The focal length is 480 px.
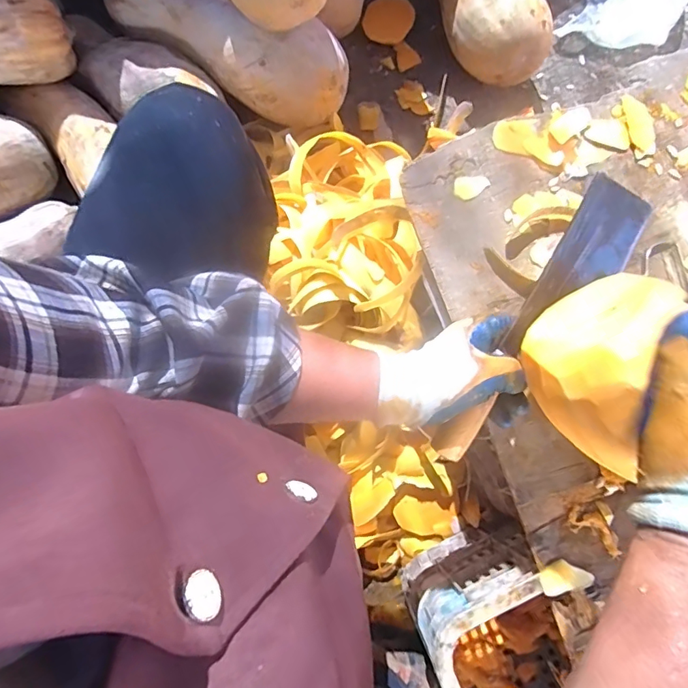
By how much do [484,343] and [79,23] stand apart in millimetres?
867

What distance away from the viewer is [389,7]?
35.33 inches

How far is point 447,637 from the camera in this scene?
18.12 inches

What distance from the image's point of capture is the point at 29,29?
0.702 metres

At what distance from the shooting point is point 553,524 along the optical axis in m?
0.474

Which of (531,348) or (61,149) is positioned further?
(61,149)

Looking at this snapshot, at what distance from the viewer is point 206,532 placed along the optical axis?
0.634 ft

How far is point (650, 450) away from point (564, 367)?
8.4 cm

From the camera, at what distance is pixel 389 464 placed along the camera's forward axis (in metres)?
0.695

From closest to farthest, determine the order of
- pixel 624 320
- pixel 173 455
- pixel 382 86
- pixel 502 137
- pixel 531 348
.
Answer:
1. pixel 173 455
2. pixel 624 320
3. pixel 531 348
4. pixel 502 137
5. pixel 382 86

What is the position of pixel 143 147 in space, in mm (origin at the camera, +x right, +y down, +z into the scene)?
(-151, -149, 370)

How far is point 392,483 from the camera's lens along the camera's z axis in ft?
2.278

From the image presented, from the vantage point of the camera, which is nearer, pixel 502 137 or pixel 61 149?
pixel 502 137

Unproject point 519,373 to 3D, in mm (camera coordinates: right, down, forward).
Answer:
(140, 23, 381)

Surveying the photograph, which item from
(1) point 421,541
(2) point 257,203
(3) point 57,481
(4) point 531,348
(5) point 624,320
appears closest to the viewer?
(3) point 57,481

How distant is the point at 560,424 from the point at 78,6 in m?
1.052

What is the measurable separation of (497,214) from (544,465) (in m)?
0.278

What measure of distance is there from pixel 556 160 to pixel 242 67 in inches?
19.53

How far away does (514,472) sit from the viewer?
48.2 centimetres

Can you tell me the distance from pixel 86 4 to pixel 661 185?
0.983 meters

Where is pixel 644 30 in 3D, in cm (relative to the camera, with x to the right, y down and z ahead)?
(58.2, -60.7, 90.2)

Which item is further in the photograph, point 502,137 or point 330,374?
point 502,137

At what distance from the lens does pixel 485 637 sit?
674 mm
